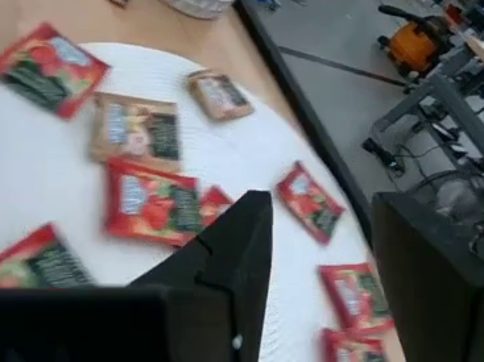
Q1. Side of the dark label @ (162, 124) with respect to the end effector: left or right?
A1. Left.

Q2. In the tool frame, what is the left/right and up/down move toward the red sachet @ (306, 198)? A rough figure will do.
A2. 2 cm right; 16 cm down.

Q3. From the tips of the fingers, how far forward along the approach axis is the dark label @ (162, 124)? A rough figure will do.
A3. Approximately 25 cm.

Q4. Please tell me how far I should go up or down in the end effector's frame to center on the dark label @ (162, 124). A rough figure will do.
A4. 7 cm down.

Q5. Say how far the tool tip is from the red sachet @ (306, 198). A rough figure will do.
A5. Approximately 33 cm.

